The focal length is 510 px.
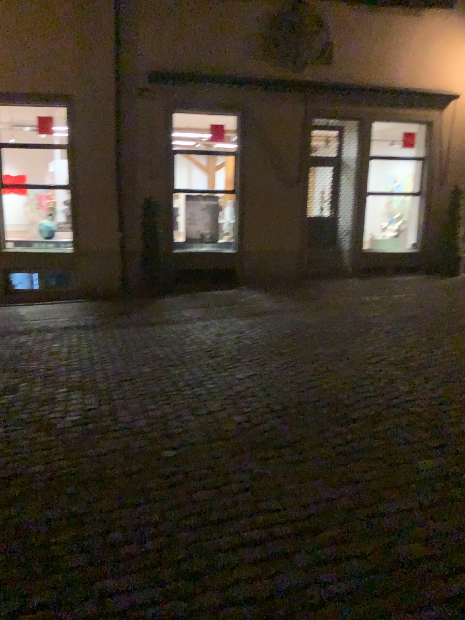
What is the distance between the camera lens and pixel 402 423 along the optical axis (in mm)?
3912

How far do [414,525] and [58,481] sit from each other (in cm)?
212

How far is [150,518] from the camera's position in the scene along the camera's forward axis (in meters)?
2.77

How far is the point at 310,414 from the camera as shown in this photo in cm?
420

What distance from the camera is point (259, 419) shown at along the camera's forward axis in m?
4.12

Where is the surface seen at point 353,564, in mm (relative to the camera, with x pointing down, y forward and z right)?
(1183, 2326, 553)

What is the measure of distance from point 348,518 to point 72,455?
1.95 m

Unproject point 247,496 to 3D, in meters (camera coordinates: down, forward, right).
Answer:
(1.10, 2.93, 0.09)

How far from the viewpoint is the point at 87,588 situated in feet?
7.32

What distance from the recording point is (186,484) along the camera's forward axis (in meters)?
3.10

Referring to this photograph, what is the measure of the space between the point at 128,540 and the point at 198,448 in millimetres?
1078

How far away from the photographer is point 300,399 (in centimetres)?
456

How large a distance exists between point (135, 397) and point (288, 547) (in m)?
2.55

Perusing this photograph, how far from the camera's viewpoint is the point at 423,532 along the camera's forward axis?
254cm

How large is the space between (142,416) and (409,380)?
2.55 metres

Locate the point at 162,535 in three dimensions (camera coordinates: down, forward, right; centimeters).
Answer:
(118, 260, -35)

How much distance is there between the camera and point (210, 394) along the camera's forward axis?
4727mm
